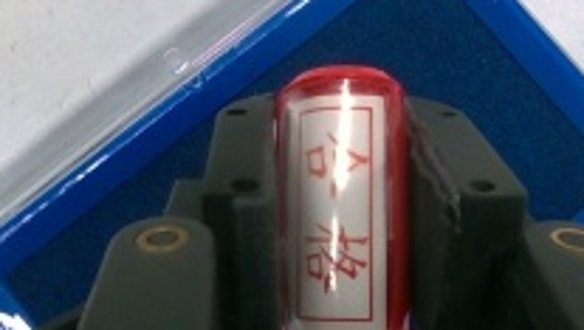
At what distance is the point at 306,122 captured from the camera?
0.339 feet

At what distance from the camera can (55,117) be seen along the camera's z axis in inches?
5.88

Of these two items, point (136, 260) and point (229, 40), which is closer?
point (136, 260)

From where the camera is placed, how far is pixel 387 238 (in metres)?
0.100

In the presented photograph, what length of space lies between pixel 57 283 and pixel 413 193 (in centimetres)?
7.8

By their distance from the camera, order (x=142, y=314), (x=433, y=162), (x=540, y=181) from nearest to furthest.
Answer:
1. (x=142, y=314)
2. (x=433, y=162)
3. (x=540, y=181)

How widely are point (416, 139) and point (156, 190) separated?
59 millimetres

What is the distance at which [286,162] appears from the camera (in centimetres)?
10.4

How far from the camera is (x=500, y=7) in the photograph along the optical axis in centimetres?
13.6

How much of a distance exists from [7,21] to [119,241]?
9.9 cm

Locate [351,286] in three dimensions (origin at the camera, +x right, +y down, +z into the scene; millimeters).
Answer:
(10, 20, 98)

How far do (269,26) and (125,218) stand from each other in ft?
0.171

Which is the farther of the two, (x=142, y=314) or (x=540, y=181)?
(x=540, y=181)

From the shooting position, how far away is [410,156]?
0.103 meters

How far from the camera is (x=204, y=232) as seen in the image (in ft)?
0.269

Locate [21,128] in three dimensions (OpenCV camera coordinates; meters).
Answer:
(-0.066, -0.009, 0.149)

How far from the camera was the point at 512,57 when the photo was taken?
0.136 metres

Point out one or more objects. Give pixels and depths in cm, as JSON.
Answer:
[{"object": "red stamp", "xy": [339, 227], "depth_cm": 9.9}, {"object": "blue ink pad case", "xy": [526, 125], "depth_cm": 13.3}]
